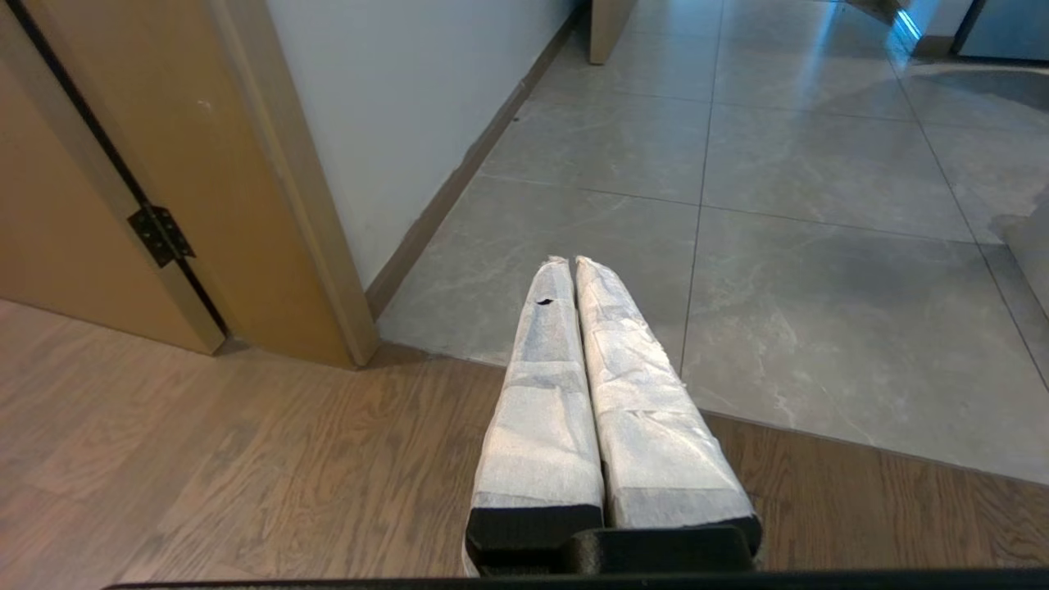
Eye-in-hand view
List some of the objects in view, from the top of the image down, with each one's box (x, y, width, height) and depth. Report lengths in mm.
- wooden door frame: [24, 0, 354, 368]; 632 mm
- wooden door: [0, 3, 224, 350]; 862 mm
- black door hinge: [128, 204, 67, 64]; 819 mm

